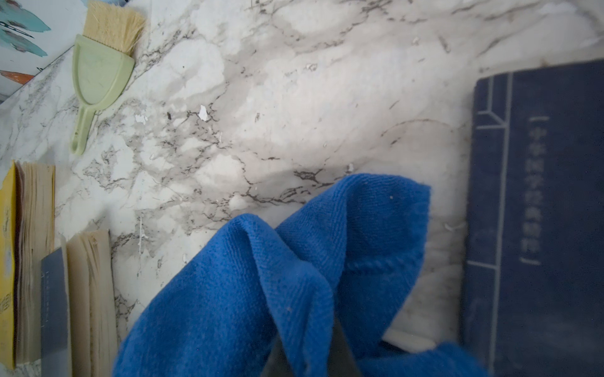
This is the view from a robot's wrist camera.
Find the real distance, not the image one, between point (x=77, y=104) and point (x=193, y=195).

24.4 cm

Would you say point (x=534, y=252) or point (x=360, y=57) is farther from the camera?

point (x=360, y=57)

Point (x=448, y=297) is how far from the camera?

8.9 cm

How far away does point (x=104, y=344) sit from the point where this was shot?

17.7 cm

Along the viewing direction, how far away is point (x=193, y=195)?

15.9 cm

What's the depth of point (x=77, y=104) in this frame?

26.1 cm

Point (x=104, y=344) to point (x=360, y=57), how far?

28.0 cm

